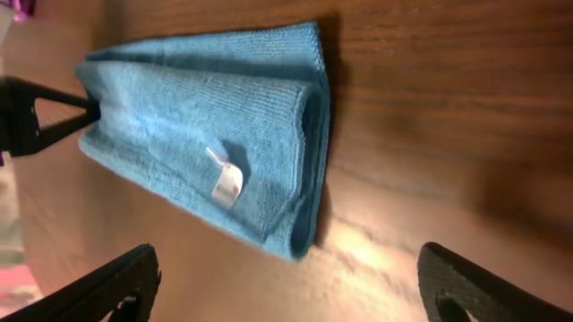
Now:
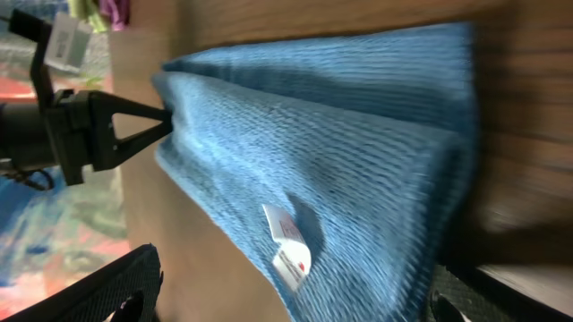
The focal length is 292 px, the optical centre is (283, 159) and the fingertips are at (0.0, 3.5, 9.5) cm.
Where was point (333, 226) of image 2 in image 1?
[256, 153]
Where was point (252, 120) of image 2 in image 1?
[192, 88]
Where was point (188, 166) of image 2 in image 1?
[120, 147]
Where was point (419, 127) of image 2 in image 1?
[298, 81]
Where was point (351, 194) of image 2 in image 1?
[265, 126]
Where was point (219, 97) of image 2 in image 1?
[160, 75]
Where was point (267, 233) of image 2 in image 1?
[206, 176]
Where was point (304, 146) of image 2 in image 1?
[233, 100]
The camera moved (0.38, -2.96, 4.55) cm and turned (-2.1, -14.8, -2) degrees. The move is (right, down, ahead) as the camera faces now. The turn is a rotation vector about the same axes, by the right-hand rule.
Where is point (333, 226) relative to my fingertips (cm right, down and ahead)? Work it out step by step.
Match in image 1: (256, 153)
Lens distortion: small
Without the rotation = (256, 153) rotated by (2.1, 14.8, 2) degrees = (332, 142)
Shift in y = 142 - 226 = -84 px
Pixels from centre = 142 - 159 = -17 px
Depth = (focal length * move down - pixels from centre * move ahead) / shift = (292 * (-2.96) - (-17) * 4.55) / (-84) = (-864.32 - (-77.35)) / (-84) = -786.97 / (-84) = 9.4 cm
Right of the camera = (x - centre x) * depth / focal length = (333 - 283) * 9.4 / 292 = 1.6 cm
Down from the camera = (y - centre y) * depth / focal length = (226 - 159) * 9.4 / 292 = 2.2 cm
From the fingertips = (right, down, depth) - fingertips = (1.6, 2.2, 9.4) - (0.0, 3.5, 9.5) = (1.6, -1.3, -0.1) cm
Is that point where the fingertips would close? maybe
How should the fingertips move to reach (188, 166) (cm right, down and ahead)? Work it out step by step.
Match in image 1: (120, 147)
Lens distortion: small
Without the rotation = (120, 147) rotated by (2.1, 14.8, 2) degrees = (209, 134)
Shift in y = 134 - 166 = -32 px
Pixels from centre = 134 - 159 = -25 px
Depth = (focal length * move down - pixels from centre * move ahead) / shift = (292 * (-2.96) - (-25) * 4.55) / (-32) = (-864.32 - (-113.75)) / (-32) = -750.57 / (-32) = 23.5 cm
Right of the camera = (x - centre x) * depth / focal length = (188 - 283) * 23.5 / 292 = -7.6 cm
Down from the camera = (y - centre y) * depth / focal length = (166 - 159) * 23.5 / 292 = 0.6 cm
From the fingertips = (right, down, depth) - fingertips = (-7.6, 0.6, 23.5) - (0.0, 3.5, 9.5) = (-7.6, -2.9, 14.0) cm
Is that point where the fingertips would close? no
